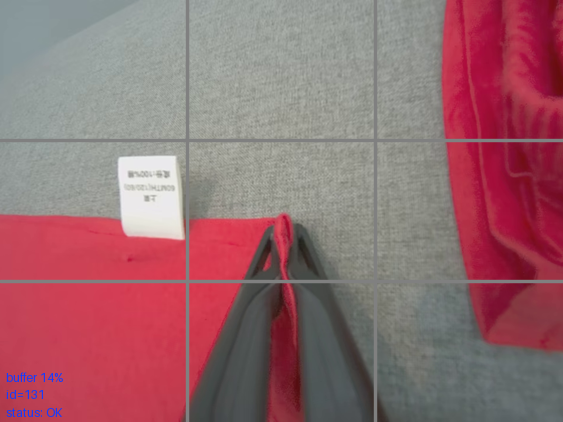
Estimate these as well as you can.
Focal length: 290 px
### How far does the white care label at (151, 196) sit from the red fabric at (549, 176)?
0.109 meters

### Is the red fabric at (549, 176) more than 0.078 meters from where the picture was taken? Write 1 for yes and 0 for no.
0

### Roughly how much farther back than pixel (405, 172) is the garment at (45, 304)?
0.033 meters

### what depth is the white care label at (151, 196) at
0.102 meters

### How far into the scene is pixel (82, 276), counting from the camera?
0.122 meters

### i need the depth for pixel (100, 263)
0.121 meters

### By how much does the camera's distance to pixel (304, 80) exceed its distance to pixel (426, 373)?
0.042 meters

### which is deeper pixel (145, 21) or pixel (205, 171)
pixel (145, 21)

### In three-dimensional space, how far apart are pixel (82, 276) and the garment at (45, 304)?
0.024 meters

